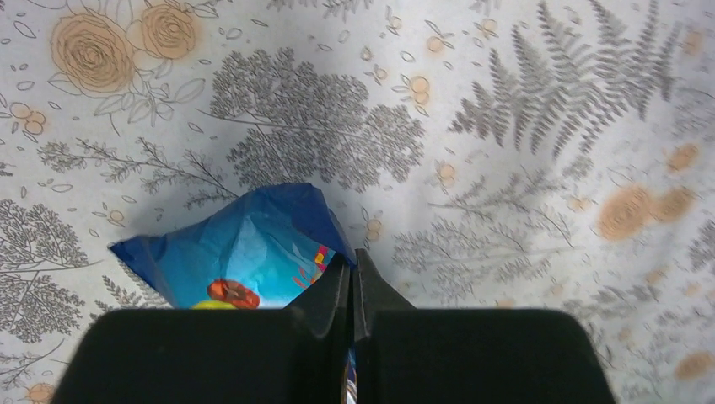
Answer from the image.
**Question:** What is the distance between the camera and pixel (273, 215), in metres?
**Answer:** 0.161 metres.

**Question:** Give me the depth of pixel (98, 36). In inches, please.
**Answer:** 7.3 inches.

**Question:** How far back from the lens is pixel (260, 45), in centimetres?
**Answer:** 19.8 centimetres.

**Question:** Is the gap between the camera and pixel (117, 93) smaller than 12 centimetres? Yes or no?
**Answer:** No.

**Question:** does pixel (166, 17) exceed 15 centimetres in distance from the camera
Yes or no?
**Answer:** Yes.

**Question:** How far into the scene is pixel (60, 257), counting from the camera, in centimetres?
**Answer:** 22.8 centimetres.

